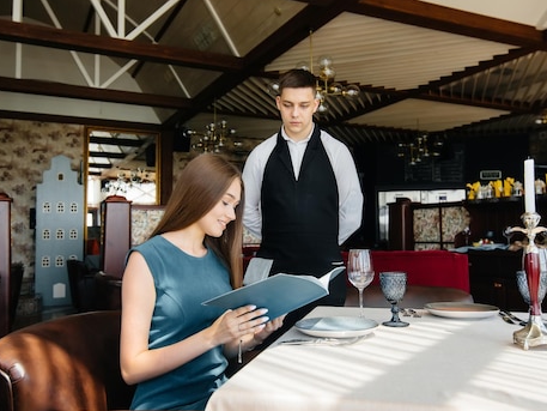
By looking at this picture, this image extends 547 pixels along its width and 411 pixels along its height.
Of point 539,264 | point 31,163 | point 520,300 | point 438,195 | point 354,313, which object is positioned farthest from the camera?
point 438,195

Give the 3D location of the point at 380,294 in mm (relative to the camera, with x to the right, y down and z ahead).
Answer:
(501, 416, 2454)

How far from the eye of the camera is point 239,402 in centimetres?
91

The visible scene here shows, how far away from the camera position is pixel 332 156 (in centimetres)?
239

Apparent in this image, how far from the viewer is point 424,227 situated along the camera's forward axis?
6752mm

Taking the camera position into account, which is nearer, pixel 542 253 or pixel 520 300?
pixel 542 253

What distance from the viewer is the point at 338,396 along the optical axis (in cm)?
90

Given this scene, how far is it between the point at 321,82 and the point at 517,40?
236cm

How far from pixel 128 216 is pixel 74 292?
1.97 m

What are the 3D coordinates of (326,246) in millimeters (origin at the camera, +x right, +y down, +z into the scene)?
(231, 178, 2282)

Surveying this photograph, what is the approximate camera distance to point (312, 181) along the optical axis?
7.58ft

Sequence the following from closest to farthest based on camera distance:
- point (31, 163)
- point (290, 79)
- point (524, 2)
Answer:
point (290, 79), point (524, 2), point (31, 163)

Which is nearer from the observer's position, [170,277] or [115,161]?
[170,277]

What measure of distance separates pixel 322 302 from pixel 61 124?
29.3 feet

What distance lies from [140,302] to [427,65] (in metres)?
6.90

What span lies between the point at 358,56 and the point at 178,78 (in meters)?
3.58

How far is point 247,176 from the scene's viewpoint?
246 centimetres

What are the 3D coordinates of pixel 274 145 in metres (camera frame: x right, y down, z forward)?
(0.01, -0.28, 2.41)

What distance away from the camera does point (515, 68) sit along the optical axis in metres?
8.11

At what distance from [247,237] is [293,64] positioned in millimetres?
2650

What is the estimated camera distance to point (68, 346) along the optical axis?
140 cm

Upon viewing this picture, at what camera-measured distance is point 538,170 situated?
6.16 metres

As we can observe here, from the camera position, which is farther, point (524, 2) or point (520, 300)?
point (524, 2)
